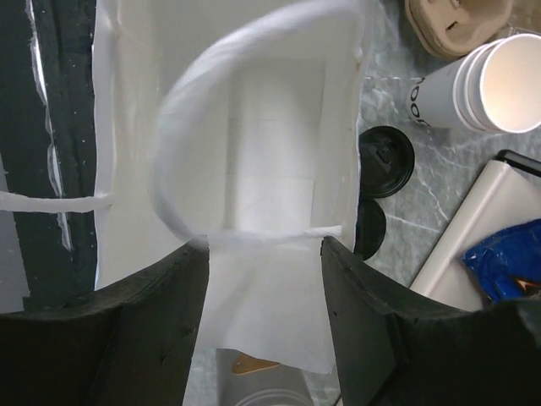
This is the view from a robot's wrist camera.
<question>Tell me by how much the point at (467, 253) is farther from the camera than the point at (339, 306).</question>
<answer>32.5 cm</answer>
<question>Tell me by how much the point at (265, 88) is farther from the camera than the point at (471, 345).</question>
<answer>34.5 cm</answer>
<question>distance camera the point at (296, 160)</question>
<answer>40.0 cm</answer>
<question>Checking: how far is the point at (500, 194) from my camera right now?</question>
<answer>44.6 cm</answer>
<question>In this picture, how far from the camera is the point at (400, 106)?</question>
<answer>43.5 cm</answer>
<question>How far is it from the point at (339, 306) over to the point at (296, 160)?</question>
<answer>30.5 cm</answer>
